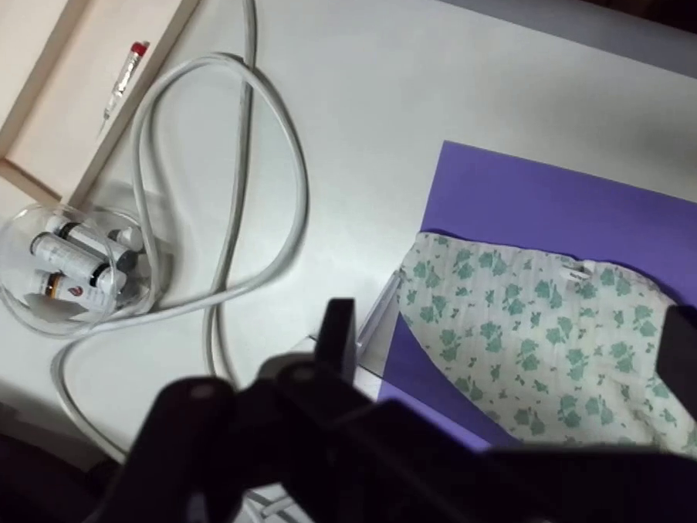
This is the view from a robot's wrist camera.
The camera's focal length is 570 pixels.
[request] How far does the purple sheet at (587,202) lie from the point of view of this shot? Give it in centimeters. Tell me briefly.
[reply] I'd say 45.0 cm.
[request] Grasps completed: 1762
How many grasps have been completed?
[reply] 1762 grasps have been completed.
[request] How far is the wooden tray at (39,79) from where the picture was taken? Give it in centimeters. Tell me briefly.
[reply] The wooden tray at (39,79) sits about 55.7 cm away.
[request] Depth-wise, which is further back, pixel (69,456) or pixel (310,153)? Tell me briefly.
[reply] Farther: pixel (69,456)
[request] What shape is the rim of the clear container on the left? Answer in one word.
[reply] Round
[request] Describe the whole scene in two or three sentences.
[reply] A white surface holds a pale cloth with a green leafy print, lying partly on a purple sheet at the right. On the left, a pale cable loops across the table beside a clear container of small bottles and a light wooden tray with a thin red-ended item in it. Dark, blurry gripper parts fill much of the bottom of the view.
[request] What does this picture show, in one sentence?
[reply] It shows a white tabletop with a patterned cloth on a purple sheet, a looped cable, a clear container of small bottles and part of a wooden tray, with a dark gripper in front.
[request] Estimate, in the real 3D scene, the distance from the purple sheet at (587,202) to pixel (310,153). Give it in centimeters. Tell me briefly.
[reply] Approximately 24.2 cm.
